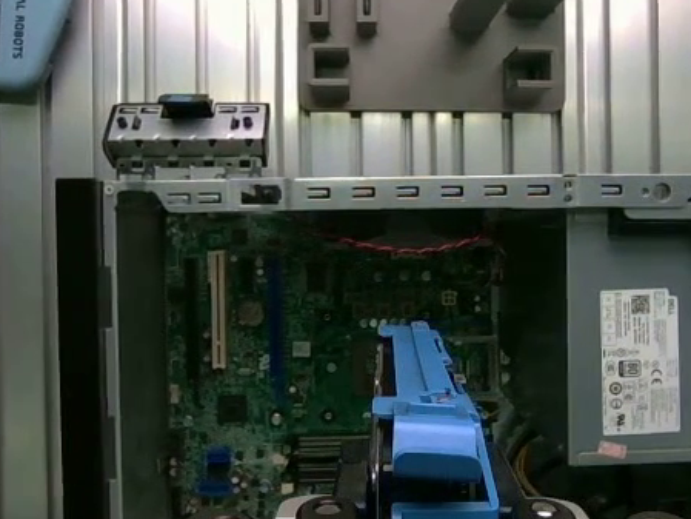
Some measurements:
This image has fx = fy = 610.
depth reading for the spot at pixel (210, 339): 18.1 inches
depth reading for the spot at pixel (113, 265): 12.2 inches
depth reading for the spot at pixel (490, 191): 11.8 inches
